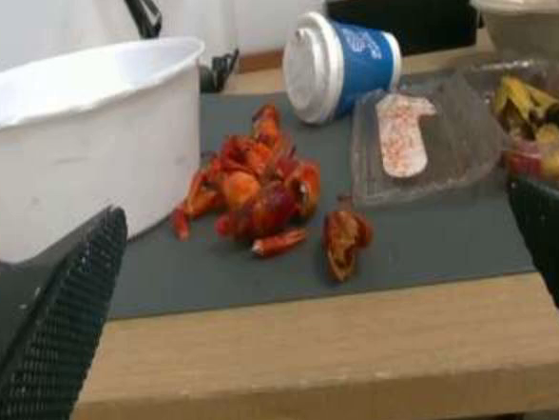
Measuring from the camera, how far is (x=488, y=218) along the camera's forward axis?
310mm

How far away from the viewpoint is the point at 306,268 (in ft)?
0.969

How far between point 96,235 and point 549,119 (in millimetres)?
381

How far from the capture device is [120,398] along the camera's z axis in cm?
23.2

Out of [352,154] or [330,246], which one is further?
[352,154]

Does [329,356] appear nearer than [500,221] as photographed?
Yes

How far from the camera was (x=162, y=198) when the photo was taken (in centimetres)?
36.0

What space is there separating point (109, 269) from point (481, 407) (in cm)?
18.3

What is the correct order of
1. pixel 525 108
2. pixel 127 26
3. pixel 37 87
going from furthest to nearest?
pixel 127 26 → pixel 37 87 → pixel 525 108

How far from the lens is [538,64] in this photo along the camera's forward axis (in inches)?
18.19

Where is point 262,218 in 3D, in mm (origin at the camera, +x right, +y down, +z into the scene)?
(-12, 4, 314)

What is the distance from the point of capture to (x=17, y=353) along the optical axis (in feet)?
0.246

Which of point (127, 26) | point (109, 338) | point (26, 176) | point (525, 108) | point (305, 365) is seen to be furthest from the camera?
point (127, 26)

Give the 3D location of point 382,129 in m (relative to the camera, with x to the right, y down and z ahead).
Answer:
(0.092, -0.055, 0.419)

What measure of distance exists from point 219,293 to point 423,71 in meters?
0.434

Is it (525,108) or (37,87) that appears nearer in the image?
(525,108)

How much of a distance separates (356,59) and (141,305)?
30.2cm

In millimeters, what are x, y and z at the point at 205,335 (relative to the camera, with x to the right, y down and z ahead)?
(-41, 52, 261)

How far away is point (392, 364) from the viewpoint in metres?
0.225

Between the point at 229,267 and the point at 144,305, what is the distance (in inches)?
2.19

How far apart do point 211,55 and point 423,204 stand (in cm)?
57.8

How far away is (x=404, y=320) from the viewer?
0.809ft

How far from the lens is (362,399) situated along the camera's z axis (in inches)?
8.79
